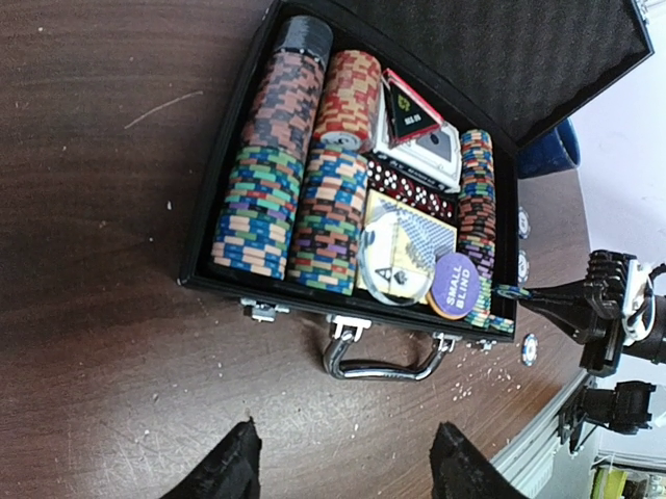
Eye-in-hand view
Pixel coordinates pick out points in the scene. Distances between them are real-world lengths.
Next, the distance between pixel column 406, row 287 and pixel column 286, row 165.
11.1 centimetres
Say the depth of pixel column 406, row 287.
22.8 centimetres
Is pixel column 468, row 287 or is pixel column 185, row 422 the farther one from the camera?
Pixel column 468, row 287
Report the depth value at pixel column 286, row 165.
17.2 centimetres
